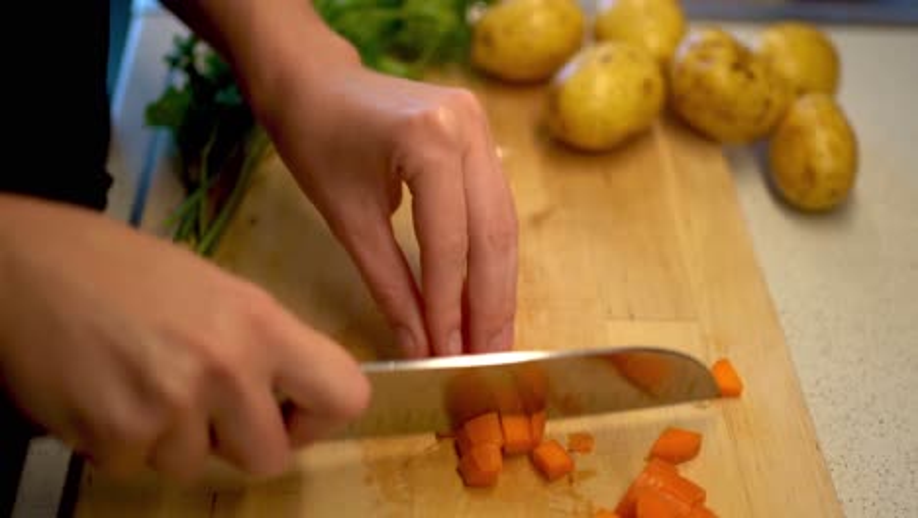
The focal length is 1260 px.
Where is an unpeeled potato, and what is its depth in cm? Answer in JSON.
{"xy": [724, 89], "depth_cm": 67.9}
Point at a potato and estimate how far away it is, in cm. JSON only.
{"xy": [605, 97], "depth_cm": 66.6}
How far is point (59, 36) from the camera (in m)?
0.534
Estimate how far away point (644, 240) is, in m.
0.663
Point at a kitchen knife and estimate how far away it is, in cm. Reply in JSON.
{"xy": [524, 387], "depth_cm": 55.0}
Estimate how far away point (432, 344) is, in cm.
56.1
